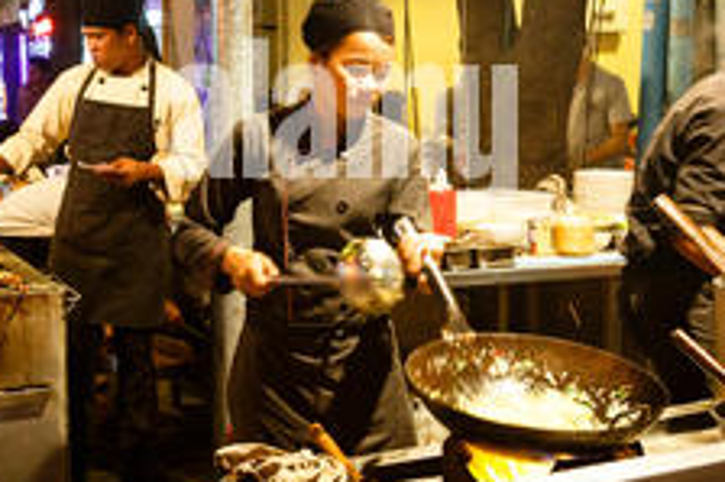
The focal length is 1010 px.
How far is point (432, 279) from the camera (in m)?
2.791
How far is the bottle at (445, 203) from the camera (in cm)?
498.8
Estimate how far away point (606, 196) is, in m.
5.846
